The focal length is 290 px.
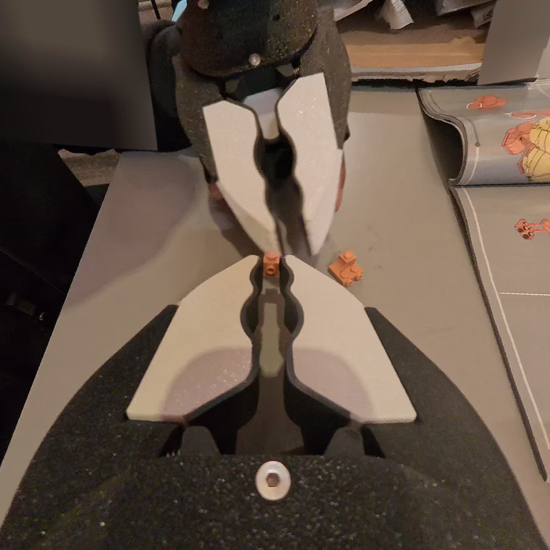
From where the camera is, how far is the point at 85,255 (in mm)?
234

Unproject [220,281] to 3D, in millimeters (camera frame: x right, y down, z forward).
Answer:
(-20, 2, 107)

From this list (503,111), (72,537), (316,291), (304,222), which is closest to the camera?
(72,537)

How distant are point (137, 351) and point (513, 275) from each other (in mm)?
214

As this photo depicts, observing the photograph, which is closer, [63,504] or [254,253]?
[63,504]

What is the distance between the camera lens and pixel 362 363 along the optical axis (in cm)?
7.6

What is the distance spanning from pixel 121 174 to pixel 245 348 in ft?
0.925

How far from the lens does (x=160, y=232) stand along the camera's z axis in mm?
240

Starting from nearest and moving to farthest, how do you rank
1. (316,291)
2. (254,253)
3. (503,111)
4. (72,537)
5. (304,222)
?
(72,537)
(316,291)
(304,222)
(254,253)
(503,111)

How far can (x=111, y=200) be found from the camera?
0.269m

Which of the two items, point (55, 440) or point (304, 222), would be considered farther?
point (304, 222)

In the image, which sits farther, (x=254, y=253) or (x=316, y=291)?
(x=254, y=253)

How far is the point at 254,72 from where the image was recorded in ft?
0.514

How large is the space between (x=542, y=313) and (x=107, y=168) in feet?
6.687

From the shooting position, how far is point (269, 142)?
0.181 metres

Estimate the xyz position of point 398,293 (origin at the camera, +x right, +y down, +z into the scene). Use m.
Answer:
(0.079, 0.012, 0.188)

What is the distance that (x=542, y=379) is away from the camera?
15.1cm

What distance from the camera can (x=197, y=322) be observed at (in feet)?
0.287

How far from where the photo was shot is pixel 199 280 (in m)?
0.210

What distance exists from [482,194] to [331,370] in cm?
21.5

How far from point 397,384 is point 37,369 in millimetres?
226

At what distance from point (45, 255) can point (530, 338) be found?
32.1cm

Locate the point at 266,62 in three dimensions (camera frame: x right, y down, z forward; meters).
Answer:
(-0.005, -0.109, 0.152)
